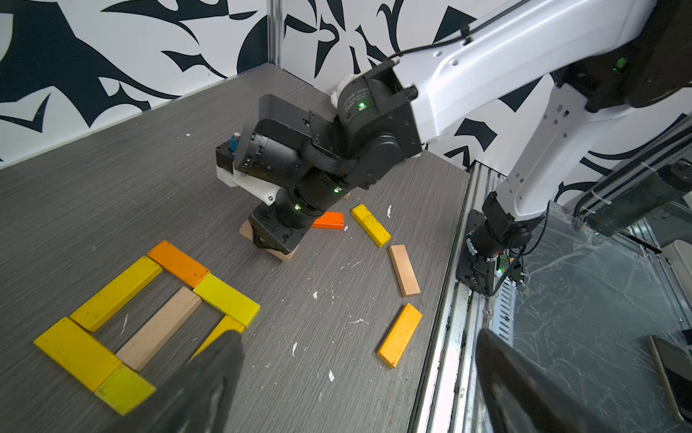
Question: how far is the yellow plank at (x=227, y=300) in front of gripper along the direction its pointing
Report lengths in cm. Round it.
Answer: 18 cm

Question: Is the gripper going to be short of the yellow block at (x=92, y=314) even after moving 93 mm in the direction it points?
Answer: yes

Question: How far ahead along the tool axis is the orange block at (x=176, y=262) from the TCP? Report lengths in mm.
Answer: 217 mm

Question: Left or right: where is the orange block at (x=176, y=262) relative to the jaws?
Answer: left

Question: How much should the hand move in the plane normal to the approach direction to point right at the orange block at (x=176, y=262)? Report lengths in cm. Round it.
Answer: left: 26 cm, down: 14 cm

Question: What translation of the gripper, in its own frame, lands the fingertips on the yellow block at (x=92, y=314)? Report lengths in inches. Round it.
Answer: left: 12 in, down: 6 in, forward: 6 in

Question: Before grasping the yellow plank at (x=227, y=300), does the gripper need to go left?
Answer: yes

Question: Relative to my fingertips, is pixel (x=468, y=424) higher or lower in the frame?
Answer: lower

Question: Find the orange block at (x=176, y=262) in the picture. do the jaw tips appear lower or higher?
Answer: lower

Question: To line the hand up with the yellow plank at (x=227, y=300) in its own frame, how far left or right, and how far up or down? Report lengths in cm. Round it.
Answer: left: 17 cm, down: 17 cm

